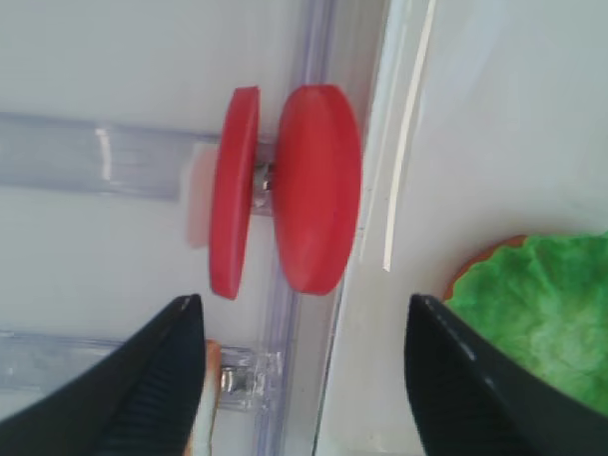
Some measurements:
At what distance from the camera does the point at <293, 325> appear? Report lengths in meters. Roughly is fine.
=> 0.26 m
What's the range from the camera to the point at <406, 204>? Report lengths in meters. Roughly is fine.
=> 0.24 m
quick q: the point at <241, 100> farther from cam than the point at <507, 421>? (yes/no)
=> yes
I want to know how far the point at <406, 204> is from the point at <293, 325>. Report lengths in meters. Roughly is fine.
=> 0.09 m
